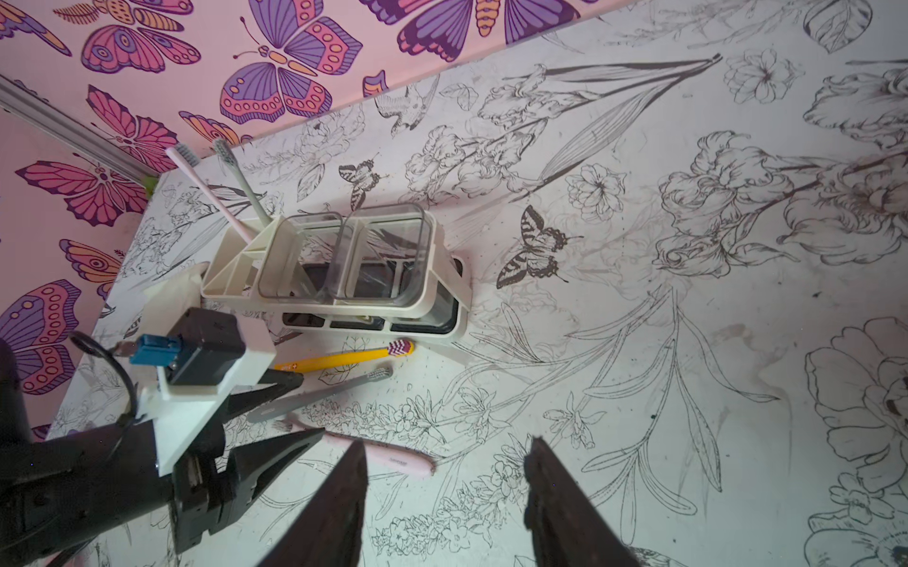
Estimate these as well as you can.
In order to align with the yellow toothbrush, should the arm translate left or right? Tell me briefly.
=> Left, judging by the image.
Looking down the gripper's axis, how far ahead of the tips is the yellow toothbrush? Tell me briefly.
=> 19.3 centimetres from the fingertips.
